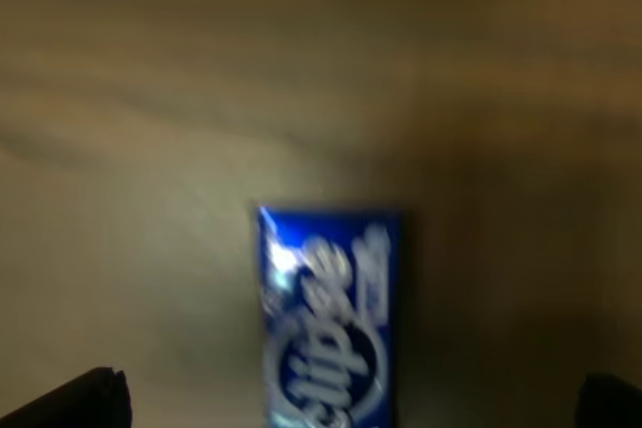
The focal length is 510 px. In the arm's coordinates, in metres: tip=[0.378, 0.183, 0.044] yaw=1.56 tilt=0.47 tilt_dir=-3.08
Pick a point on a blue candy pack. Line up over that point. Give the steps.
Blue candy pack: pixel (328, 252)
Spot straight below the gripper: (365, 335)
Gap right in the picture ≈ -0.010 m
Gap up in the picture ≈ 0.021 m
Picture right, in the arm's axes = (cos(yaw), sin(yaw)) = (cos(1.56), sin(1.56)) = (0.011, 1.000)
Picture up, in the arm's axes = (-sin(yaw), cos(yaw)) = (-1.000, 0.011)
Move = gap right · picture right + gap up · picture up = -0.010 · (0.011, 1.000) + 0.021 · (-1.000, 0.011) = (-0.021, -0.010) m
Target = tip + move = (0.378, 0.183) + (-0.021, -0.010) = (0.357, 0.173) m
Distance to move = √((-0.021)² + (-0.010)²) = 0.023 m
Lined up before the move (within 0.02 m)? 0.023 ≥ 0.02, so no
